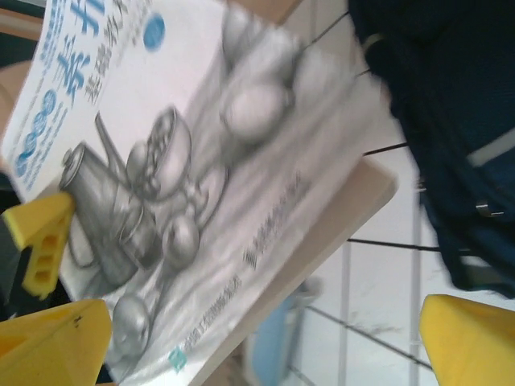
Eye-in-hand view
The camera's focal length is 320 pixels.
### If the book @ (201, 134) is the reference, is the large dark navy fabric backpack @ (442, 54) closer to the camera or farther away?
farther

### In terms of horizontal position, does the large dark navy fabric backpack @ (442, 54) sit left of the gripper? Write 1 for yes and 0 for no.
0

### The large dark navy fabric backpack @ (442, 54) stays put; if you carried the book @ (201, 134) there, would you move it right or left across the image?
right

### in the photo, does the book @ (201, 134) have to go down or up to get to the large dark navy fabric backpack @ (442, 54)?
up

